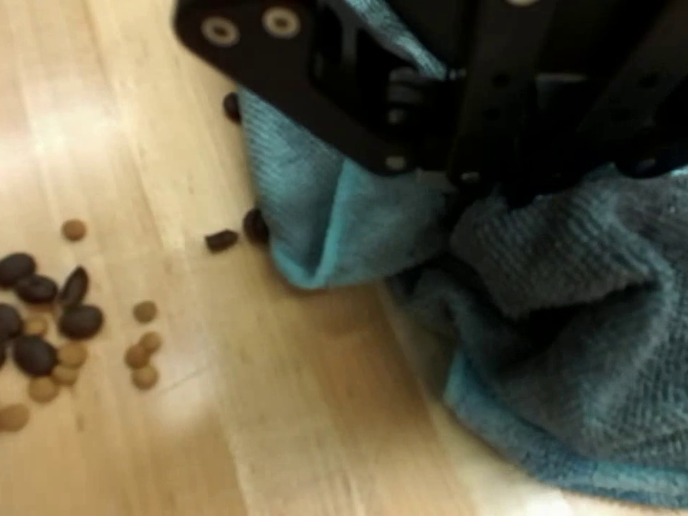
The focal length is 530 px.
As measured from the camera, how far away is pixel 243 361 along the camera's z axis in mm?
187

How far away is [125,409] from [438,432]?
106mm

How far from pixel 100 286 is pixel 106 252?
0.013 meters

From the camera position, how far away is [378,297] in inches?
7.90

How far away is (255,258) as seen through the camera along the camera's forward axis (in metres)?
0.202

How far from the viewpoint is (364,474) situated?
177mm

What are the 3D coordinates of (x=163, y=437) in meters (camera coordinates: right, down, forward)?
(-0.059, 0.059, 0.175)

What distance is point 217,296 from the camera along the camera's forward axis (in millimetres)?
195

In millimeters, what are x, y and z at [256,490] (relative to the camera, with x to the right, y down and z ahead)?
(-28, 76, 172)

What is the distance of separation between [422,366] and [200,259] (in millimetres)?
92

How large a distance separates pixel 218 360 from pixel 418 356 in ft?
0.237

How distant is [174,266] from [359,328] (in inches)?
2.83

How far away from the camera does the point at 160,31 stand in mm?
236

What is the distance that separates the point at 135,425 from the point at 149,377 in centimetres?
1.6

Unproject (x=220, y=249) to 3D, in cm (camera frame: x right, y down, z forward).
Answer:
(-4.6, -0.3, 20.1)

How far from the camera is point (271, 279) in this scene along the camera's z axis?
0.653ft

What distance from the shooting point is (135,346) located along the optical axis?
0.598ft

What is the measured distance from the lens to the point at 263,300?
0.642 feet
